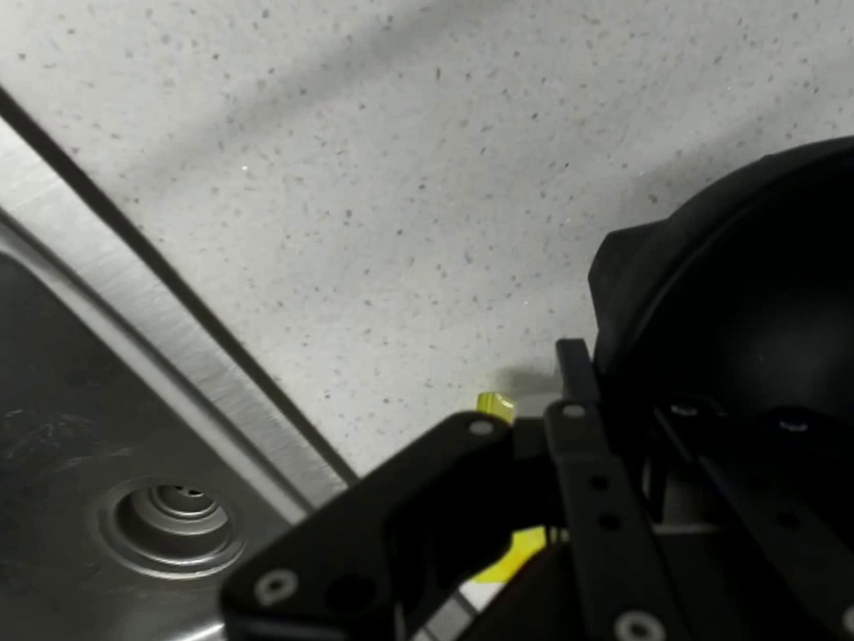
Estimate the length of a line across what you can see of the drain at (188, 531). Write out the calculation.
True size ≈ 10.5 cm
Edges: (100, 531), (237, 531)
Apparent size = 237 - 100 = 137 px
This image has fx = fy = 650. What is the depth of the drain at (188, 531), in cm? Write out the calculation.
Depth = focal length × true size / apparent size = 650 × 10.5 / 137 = 49.8 cm
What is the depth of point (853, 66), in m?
0.249
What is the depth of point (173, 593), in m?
0.558
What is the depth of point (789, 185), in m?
0.131
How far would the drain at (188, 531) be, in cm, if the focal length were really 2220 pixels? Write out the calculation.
Depth = focal length × true size / apparent size = 2220 × 10.5 / 137 = 170.1 cm
